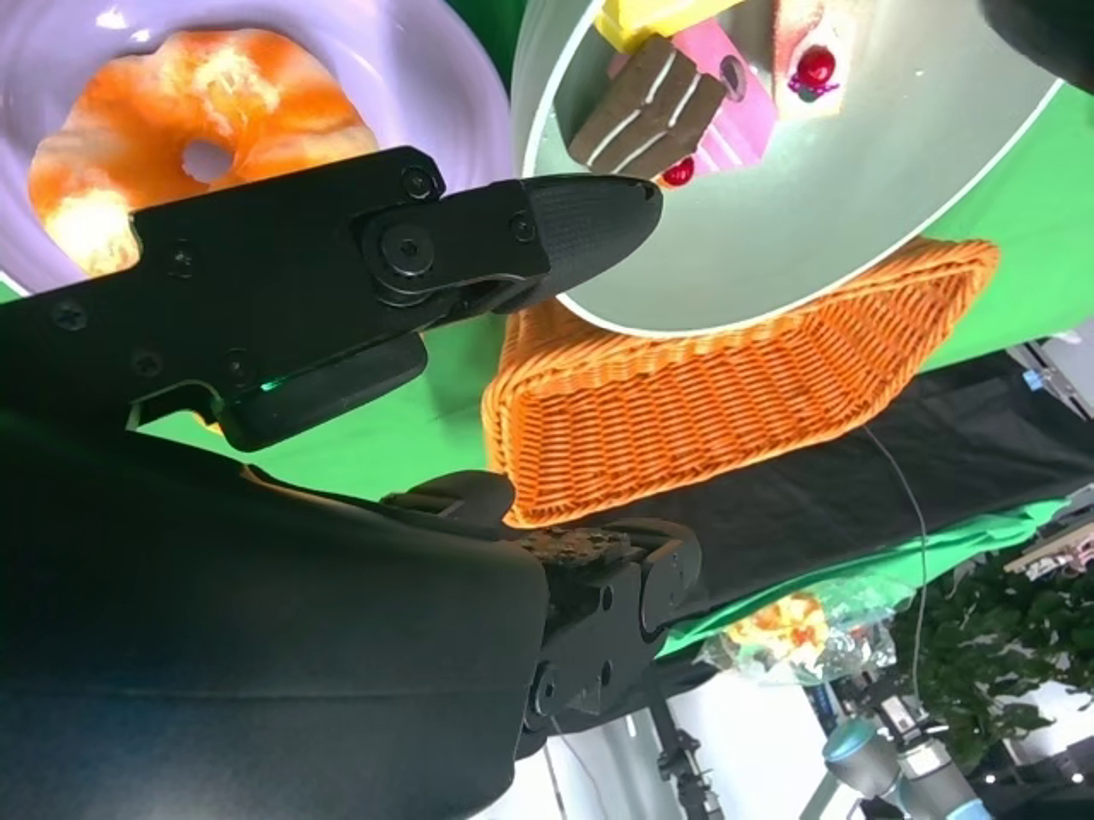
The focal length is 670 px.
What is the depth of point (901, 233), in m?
0.28
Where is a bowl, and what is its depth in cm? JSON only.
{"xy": [855, 222], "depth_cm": 29.0}
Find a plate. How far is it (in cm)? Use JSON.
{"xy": [411, 69], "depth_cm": 23.8}
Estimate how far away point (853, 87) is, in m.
0.28
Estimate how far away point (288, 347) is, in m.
0.07
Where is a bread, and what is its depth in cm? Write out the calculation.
Pixel: (188, 128)
Endpoints: (31, 206), (323, 67)
Size in the image = sqrt((323 - 31)^2 + (206 - 67)^2) = 323 px
Actual size: about 9.7 cm
Distance from the camera = focal length * actual size / size in the image = 670 * 9.7 / 323 = 20.1 cm
